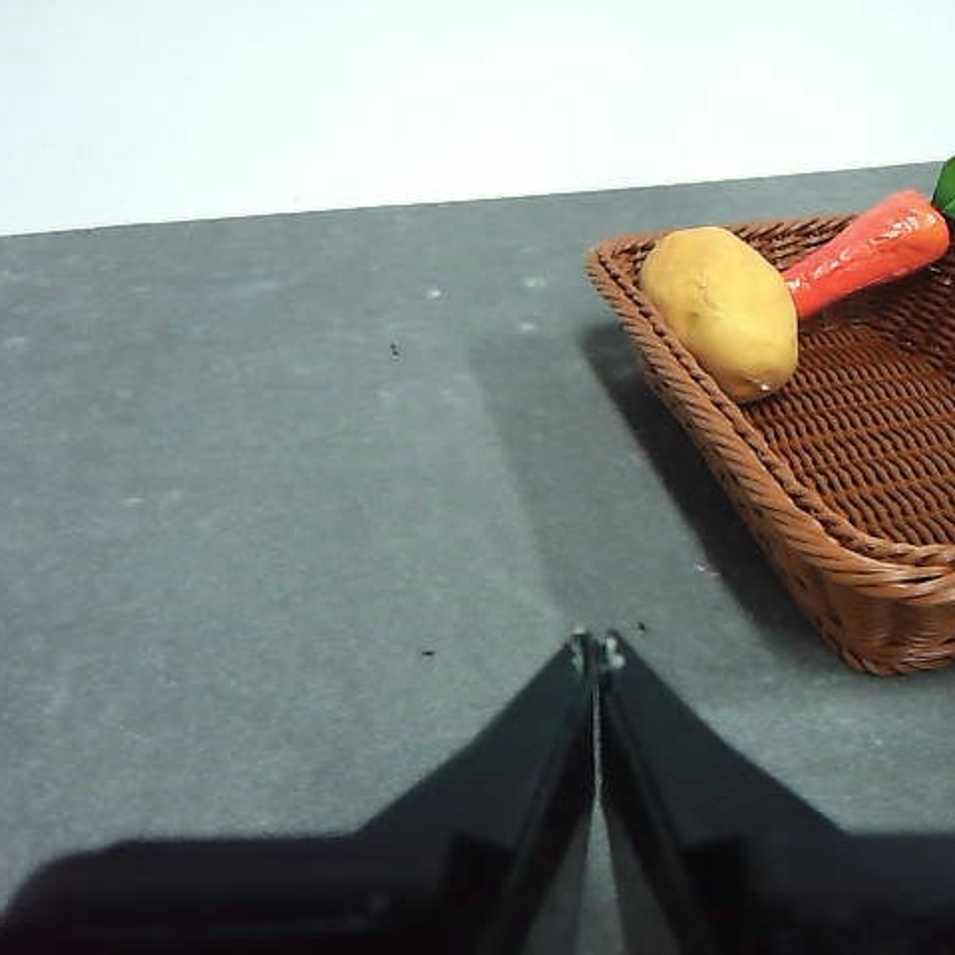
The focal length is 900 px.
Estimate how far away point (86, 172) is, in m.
0.64
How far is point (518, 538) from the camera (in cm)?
35.3
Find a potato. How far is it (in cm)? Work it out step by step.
Position in the image: (725, 299)
Endpoints: (666, 237), (790, 375)
Apparent span = sqrt((790 - 666)^2 + (375 - 237)^2) = 186 px
True span: about 8.6 cm
Distance from the camera = focal length * true span / apparent span = 900 * 8.6 / 186 = 41.6 cm
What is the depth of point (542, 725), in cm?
9.9
